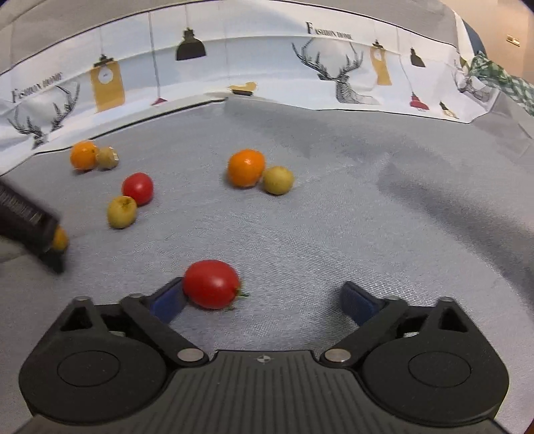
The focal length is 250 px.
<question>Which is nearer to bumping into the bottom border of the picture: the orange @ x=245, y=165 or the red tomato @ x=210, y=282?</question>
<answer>the red tomato</answer>
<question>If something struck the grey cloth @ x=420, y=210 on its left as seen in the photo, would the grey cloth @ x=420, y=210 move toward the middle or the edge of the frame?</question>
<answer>the edge</answer>
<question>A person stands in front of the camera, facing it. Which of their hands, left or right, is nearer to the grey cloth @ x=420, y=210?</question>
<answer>left</answer>
